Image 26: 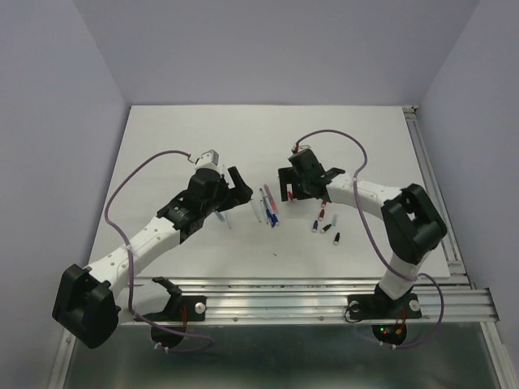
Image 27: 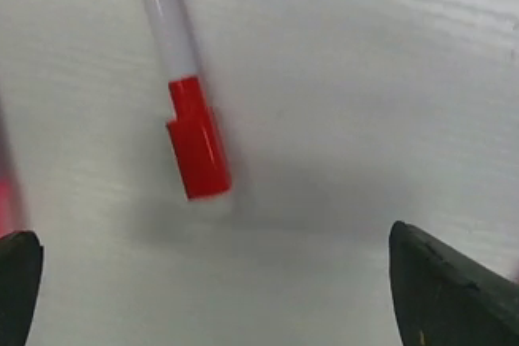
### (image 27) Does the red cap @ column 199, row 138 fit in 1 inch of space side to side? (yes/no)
yes

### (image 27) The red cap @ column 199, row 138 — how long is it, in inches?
1.4

